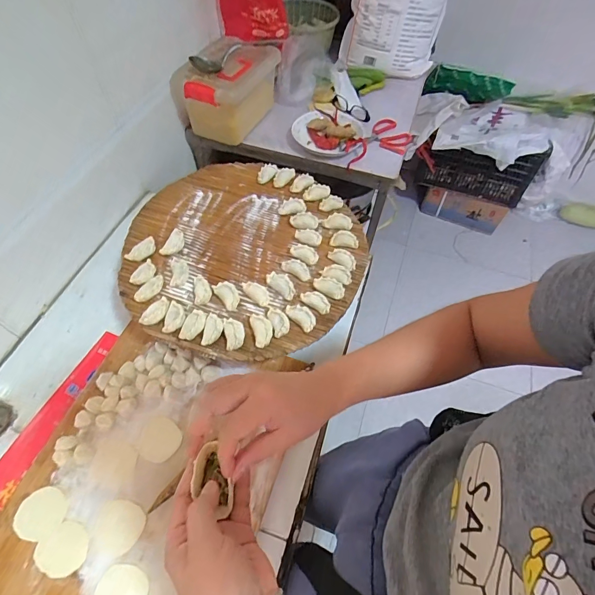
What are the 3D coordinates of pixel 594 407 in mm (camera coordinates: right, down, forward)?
(178, 66, 217)

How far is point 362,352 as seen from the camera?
1.200 ft

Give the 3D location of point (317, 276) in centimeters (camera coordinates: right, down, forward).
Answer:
(3.7, -3.9, 66.6)

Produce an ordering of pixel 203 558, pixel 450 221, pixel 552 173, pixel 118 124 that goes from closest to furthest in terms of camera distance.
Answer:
pixel 203 558 < pixel 118 124 < pixel 552 173 < pixel 450 221

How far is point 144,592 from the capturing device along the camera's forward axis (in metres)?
0.50

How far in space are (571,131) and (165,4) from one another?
1610mm

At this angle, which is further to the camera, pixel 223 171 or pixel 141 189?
pixel 141 189

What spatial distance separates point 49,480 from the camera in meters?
0.56

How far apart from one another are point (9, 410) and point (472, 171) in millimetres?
1836

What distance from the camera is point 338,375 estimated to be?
1.131ft

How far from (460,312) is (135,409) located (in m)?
0.53

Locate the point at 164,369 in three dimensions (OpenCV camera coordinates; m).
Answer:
(-0.240, 0.130, 0.658)

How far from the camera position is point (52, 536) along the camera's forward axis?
1.709ft

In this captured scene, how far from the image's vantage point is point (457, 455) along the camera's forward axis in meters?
0.36

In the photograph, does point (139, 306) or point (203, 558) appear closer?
point (203, 558)

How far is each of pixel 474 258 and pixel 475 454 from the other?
1.78 meters

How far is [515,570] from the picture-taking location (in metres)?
0.21

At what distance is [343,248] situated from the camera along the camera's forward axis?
0.70 metres

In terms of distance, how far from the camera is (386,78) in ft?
4.07

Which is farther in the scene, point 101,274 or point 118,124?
point 118,124

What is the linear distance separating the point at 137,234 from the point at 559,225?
208.2 centimetres

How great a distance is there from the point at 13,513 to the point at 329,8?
5.904ft

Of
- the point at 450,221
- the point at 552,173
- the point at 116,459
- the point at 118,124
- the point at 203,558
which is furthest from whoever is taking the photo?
the point at 450,221
